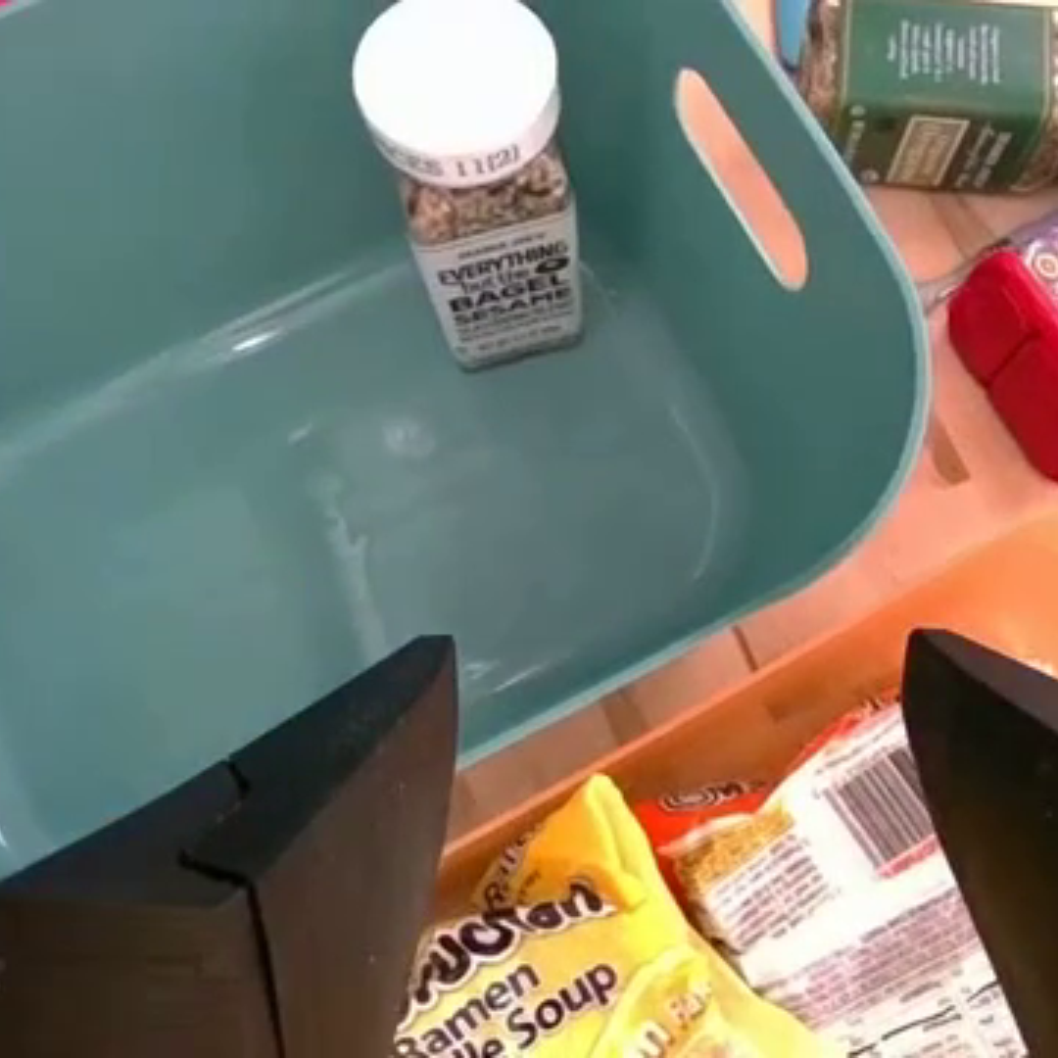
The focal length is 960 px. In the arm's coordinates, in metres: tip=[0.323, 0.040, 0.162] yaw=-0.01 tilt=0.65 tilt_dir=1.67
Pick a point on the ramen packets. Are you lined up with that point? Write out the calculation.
Ramen packets: pixel (668, 918)
Going straight down, the gripper lands at: (698, 756)
Error right in the picture ≈ -0.008 m
Error up in the picture ≈ -0.037 m
Picture right, in the arm's axes = (cos(yaw), sin(yaw)) = (cos(-0.01), sin(-0.01)) = (1.000, -0.010)
Picture up, in the arm's axes = (-sin(yaw), cos(yaw)) = (0.010, 1.000)
Move = error right × picture right + error up × picture up = -0.008 × (1.000, -0.010) + (-0.037) × (0.010, 1.000) = (-0.008, -0.037) m
Goal = tip + move = (0.323, 0.040) + (-0.008, -0.037) = (0.315, 0.003) m
Length of the move = √((-0.008)² + (-0.037)²) = 0.038 m
Lined up (within 0.02 m)? 0.038 ≥ 0.02, so no
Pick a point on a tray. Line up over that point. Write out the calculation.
Tray: pixel (1000, 603)
Going straight down, the gripper lands at: (698, 756)
Error right in the picture ≈ 0.077 m
Error up in the picture ≈ 0.036 m
Picture right, in the arm's axes = (cos(yaw), sin(yaw)) = (cos(-0.01), sin(-0.01)) = (1.000, -0.010)
Picture up, in the arm's axes = (-sin(yaw), cos(yaw)) = (0.010, 1.000)
Move = error right × picture right + error up × picture up = 0.077 × (1.000, -0.010) + 0.036 × (0.010, 1.000) = (0.077, 0.035) m
Goal = tip + move = (0.323, 0.040) + (0.077, 0.035) = (0.400, 0.075) m
Length of the move = √(0.077² + 0.035²) = 0.085 m
Lined up before the move (within 0.02 m)? 0.085 ≥ 0.02, so no
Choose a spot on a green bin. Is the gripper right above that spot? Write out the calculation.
Green bin: pixel (265, 501)
Going straight down, the gripper lands at: (698, 756)
Error right in the picture ≈ -0.131 m
Error up in the picture ≈ 0.077 m
Picture right, in the arm's axes = (cos(yaw), sin(yaw)) = (cos(-0.01), sin(-0.01)) = (1.000, -0.010)
Picture up, in the arm's axes = (-sin(yaw), cos(yaw)) = (0.010, 1.000)
Move = error right × picture right + error up × picture up = -0.131 × (1.000, -0.010) + 0.077 × (0.010, 1.000) = (-0.130, 0.078) m
Goal = tip + move = (0.323, 0.040) + (-0.130, 0.078) = (0.193, 0.118) m
Length of the move = √((-0.130)² + 0.078²) = 0.152 m
Lined up (within 0.02 m)? 0.152 ≥ 0.02, so no
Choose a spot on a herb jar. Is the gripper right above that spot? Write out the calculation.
Herb jar: pixel (985, 89)
Going straight down, the gripper lands at: (698, 756)
Error right in the picture ≈ 0.089 m
Error up in the picture ≈ 0.191 m
Picture right, in the arm's axes = (cos(yaw), sin(yaw)) = (cos(-0.01), sin(-0.01)) = (1.000, -0.010)
Picture up, in the arm's axes = (-sin(yaw), cos(yaw)) = (0.010, 1.000)
Move = error right × picture right + error up × picture up = 0.089 × (1.000, -0.010) + 0.191 × (0.010, 1.000) = (0.091, 0.190) m
Goal = tip + move = (0.323, 0.040) + (0.091, 0.190) = (0.414, 0.230) m
Length of the move = √(0.091² + 0.190²) = 0.211 m
Lined up (within 0.02 m)? 0.211 ≥ 0.02, so no
